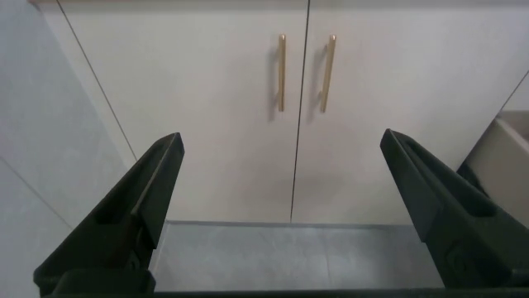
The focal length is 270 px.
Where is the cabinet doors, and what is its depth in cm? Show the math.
Position in the image: (306, 124)
Edge pixels: (302, 110), (498, 112)
Span in the image = √((498 − 302)² + (112 − 110)²) = 196 px
Real span ≈ 36.8 cm
Distance from the camera = focal length × real span / span in the image = 270 × 36.8 / 196 = 50.7 cm
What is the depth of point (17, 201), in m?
0.38
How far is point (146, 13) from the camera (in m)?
0.39
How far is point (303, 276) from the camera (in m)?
0.77
